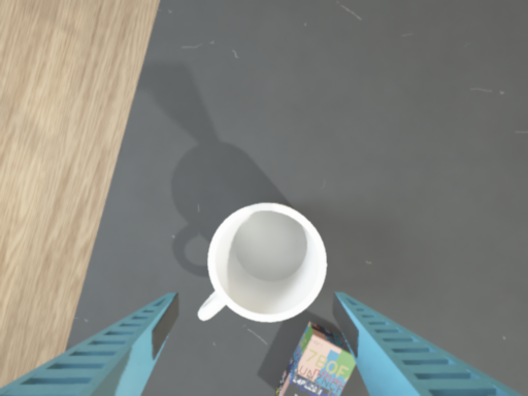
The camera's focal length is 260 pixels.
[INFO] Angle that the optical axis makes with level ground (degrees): 86
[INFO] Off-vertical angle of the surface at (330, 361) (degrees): 90
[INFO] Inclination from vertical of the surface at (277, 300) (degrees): 1
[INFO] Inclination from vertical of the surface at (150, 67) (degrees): 90
